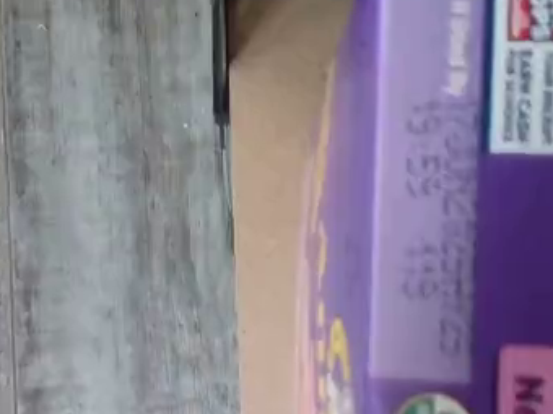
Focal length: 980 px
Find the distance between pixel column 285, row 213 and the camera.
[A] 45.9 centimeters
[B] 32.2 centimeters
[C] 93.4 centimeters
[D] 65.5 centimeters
B
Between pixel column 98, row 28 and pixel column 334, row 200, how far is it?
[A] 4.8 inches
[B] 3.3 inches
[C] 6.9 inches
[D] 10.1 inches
D
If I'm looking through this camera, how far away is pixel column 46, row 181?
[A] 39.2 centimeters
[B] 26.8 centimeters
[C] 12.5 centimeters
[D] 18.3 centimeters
A
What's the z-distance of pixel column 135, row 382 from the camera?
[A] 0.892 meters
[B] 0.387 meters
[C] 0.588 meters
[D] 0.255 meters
B
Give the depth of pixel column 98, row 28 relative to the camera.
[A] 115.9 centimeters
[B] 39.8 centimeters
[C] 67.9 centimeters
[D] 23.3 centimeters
B
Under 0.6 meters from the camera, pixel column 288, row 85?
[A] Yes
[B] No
A
